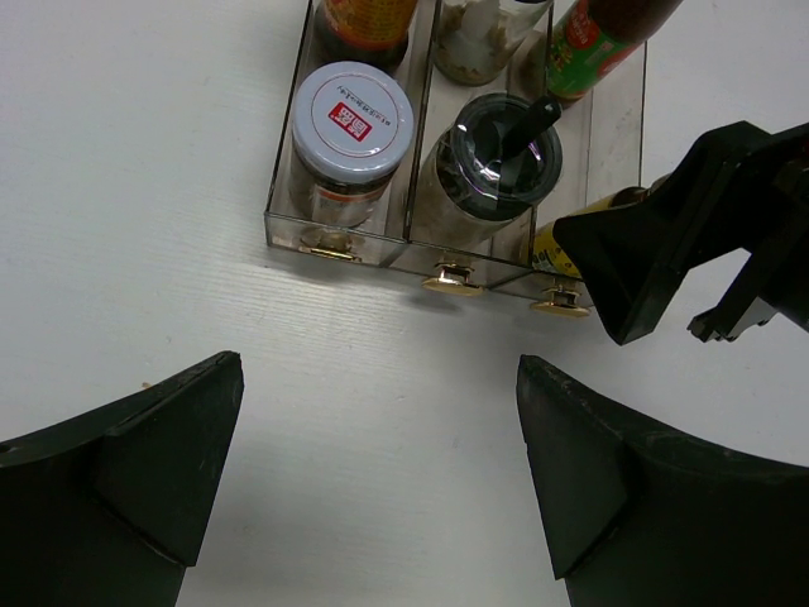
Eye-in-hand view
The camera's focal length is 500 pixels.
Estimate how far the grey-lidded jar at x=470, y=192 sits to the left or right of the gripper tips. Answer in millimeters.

right: 42mm

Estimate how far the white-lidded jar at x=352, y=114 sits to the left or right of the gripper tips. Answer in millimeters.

left: 17mm

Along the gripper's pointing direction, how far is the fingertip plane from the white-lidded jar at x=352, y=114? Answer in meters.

0.150m

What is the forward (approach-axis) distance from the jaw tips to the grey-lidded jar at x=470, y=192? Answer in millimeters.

119mm

